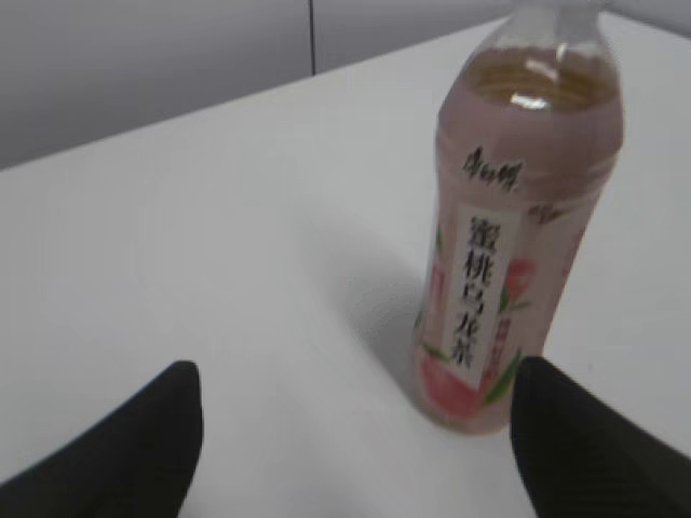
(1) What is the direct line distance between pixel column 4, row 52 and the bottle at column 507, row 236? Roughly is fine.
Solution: 48 cm
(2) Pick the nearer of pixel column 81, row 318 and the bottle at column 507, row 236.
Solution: the bottle at column 507, row 236
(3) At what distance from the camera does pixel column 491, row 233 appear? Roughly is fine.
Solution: 19 cm
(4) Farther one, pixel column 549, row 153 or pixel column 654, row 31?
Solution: pixel column 654, row 31
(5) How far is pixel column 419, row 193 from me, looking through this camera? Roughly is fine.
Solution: 41 cm
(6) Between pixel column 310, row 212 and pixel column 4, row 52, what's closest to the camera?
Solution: pixel column 310, row 212
